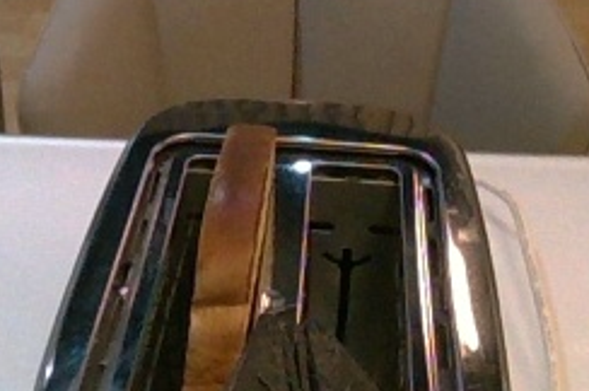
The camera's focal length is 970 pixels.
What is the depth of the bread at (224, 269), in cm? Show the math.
Actual size ≈ 2.1 cm
Edges: (196, 265), (258, 275)
Apparent size = √((258 − 196)² + (275 − 265)²) = 63 px
Depth = focal length × actual size ÷ apparent size = 970 × 2.1 ÷ 63 = 32.3 cm
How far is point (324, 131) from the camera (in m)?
0.431
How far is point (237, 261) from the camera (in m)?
0.324
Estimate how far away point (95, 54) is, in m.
0.836
